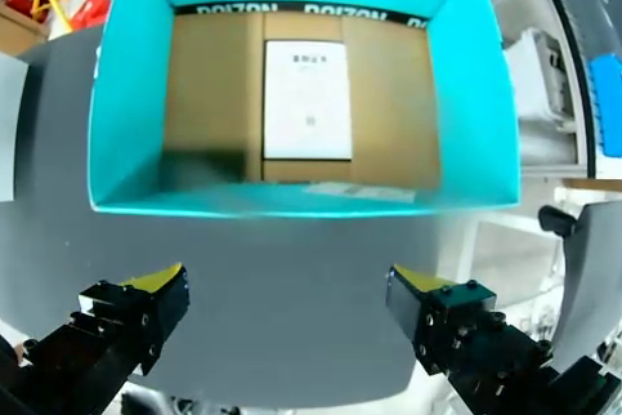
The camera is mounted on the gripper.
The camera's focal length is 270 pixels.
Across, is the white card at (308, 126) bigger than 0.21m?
no

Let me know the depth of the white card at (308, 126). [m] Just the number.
0.346

